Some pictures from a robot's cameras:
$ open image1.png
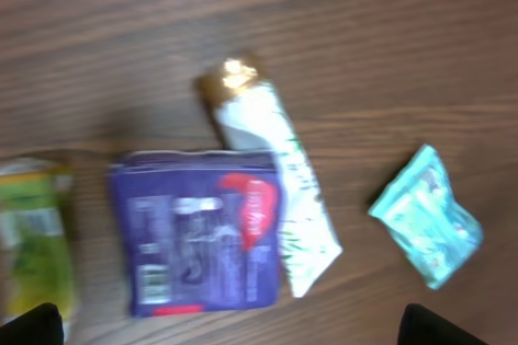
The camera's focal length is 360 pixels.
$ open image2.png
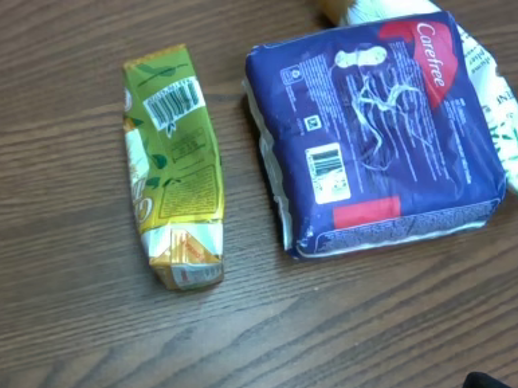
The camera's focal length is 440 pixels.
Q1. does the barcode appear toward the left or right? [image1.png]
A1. left

